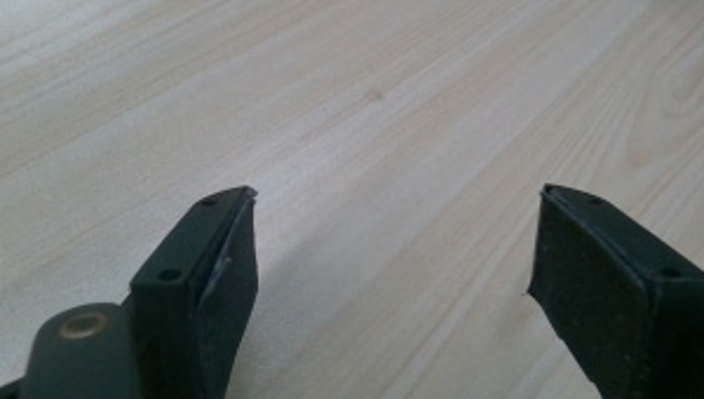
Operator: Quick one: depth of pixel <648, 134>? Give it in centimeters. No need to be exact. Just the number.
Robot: 20
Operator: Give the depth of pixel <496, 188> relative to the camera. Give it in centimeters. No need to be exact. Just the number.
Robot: 17
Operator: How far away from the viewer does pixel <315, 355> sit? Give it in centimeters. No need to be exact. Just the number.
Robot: 13
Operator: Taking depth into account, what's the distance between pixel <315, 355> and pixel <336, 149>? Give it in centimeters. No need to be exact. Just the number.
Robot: 6
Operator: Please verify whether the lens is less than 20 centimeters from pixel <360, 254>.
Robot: yep
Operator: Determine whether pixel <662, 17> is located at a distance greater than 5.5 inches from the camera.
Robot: yep
